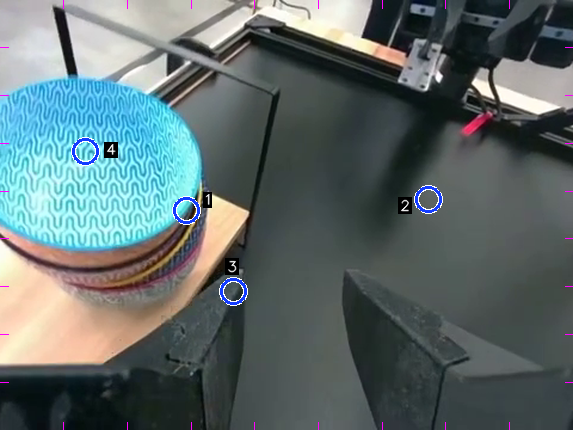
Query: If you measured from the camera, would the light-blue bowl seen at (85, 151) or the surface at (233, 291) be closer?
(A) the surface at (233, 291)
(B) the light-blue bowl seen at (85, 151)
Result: (A) the surface at (233, 291)
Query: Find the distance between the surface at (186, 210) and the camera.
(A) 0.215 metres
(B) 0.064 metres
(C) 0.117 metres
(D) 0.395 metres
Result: (A) 0.215 metres
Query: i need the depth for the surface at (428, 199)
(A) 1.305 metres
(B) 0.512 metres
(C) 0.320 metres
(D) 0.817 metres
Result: (B) 0.512 metres
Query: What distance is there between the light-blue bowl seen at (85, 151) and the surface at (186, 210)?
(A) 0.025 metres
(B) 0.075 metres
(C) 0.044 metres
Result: (B) 0.075 metres
